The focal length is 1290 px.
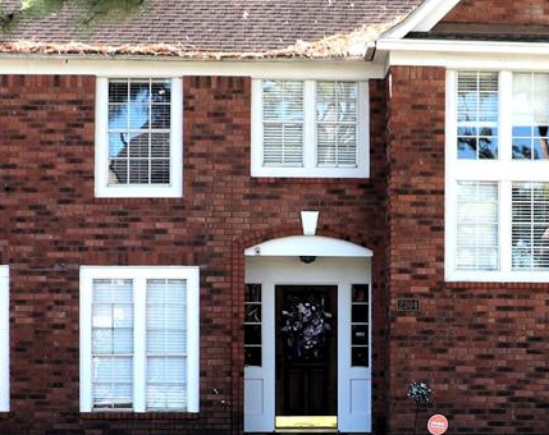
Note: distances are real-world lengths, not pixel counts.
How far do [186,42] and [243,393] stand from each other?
5005 millimetres

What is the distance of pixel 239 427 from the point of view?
707 inches

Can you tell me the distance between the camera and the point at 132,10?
1208 centimetres

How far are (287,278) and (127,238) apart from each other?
7.73 ft

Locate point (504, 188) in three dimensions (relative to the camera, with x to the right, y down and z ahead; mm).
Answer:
(3092, -387, 17095)

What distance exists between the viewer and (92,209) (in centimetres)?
1811

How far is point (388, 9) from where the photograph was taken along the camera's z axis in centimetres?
1907

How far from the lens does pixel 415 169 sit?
17.0 meters

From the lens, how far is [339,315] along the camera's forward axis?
733 inches

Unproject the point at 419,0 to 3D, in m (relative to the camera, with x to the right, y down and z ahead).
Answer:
(2.18, -3.27, 19.27)

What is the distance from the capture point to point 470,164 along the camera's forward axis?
672 inches

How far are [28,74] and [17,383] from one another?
4262 mm

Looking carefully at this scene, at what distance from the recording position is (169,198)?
59.4 feet

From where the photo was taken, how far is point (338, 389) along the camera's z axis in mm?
18633

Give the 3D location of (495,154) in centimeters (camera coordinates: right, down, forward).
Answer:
(298, -85, 1716)

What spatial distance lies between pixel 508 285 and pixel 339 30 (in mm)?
4545

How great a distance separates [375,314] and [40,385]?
476cm

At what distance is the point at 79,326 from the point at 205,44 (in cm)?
432
